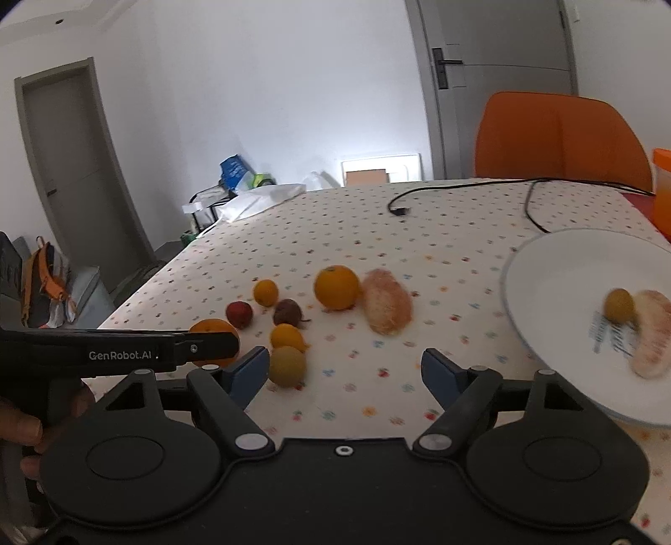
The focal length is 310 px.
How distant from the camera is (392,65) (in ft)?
4.458

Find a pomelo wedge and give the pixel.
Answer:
(650, 340)

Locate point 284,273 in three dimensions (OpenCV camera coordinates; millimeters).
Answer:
(-65, -4, 336)

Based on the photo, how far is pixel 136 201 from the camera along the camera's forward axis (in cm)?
225.3

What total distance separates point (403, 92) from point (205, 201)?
55.29 inches

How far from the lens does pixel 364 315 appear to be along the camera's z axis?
0.829 feet

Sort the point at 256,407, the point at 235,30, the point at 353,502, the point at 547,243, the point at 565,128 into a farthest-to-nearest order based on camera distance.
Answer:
the point at 235,30 > the point at 565,128 > the point at 547,243 > the point at 256,407 > the point at 353,502

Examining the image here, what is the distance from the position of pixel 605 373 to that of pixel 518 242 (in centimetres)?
18.7

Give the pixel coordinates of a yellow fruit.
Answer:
(620,305)

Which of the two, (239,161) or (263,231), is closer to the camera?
(263,231)

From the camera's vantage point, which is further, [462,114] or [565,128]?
[462,114]

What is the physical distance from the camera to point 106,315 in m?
1.292

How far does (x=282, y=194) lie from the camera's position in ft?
1.824

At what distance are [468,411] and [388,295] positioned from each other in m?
0.173

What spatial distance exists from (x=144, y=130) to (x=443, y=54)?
2215 mm

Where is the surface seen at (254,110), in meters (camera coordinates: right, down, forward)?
(-0.560, -1.041, 1.694)

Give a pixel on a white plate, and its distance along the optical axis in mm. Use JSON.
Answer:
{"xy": [558, 289], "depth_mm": 204}

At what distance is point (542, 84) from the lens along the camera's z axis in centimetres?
114.7

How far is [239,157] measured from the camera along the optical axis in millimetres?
1914

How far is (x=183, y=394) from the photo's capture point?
0.255 ft
